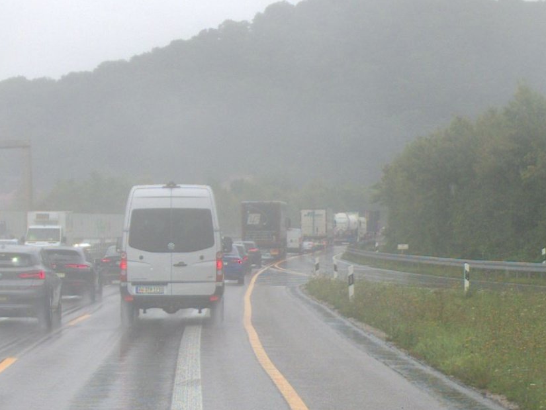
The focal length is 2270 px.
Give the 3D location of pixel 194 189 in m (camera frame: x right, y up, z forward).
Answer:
(-1.44, 0.29, 41.87)

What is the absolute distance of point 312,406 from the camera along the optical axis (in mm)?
21709

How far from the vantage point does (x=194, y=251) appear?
137ft

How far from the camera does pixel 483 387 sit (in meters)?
26.4

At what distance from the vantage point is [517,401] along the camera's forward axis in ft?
79.9

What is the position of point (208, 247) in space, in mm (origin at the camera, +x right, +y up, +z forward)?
(-1180, -769, 41723)

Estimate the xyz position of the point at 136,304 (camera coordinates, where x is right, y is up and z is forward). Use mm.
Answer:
(-2499, -1806, 41497)

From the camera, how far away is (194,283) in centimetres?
4165

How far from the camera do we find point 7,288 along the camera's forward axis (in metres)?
40.3

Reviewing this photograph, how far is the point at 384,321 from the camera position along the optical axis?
44.7 metres

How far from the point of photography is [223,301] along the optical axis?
137ft

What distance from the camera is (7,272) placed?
1592 inches
